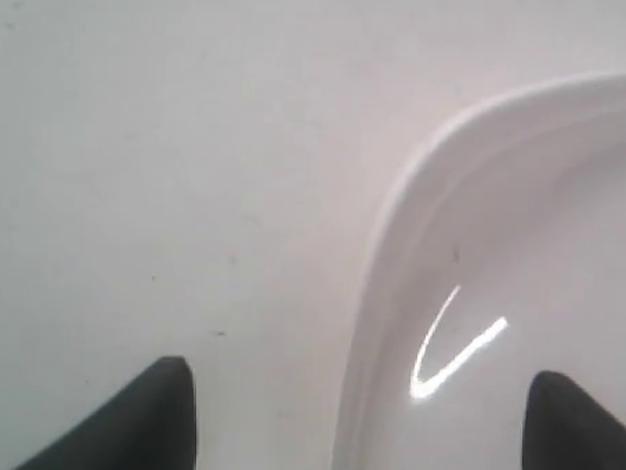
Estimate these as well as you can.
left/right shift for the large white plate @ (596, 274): Right by 2.9 inches
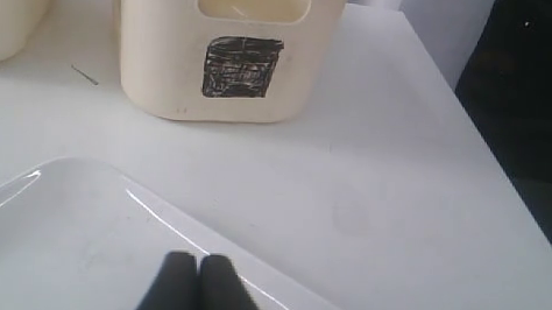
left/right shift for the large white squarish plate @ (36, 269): Left by 3.2 inches
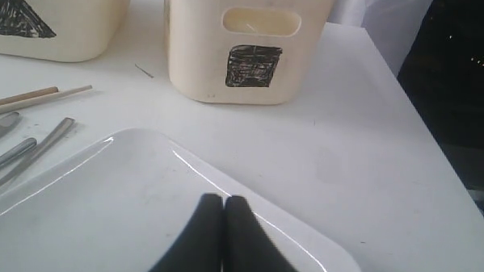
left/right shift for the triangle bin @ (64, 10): Left by 6.1 inches
